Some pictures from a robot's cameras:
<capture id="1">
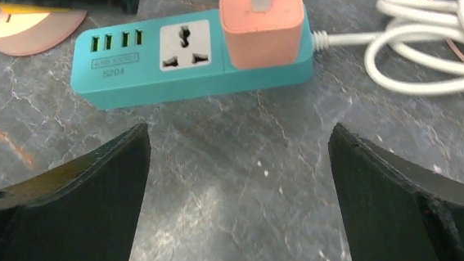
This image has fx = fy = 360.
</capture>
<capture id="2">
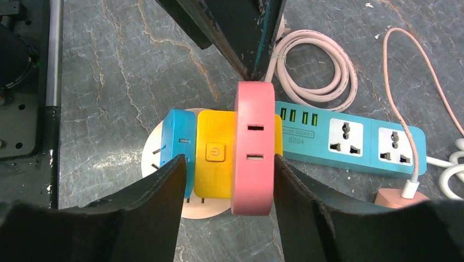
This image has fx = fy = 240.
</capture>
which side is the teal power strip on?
right
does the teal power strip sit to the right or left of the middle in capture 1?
left
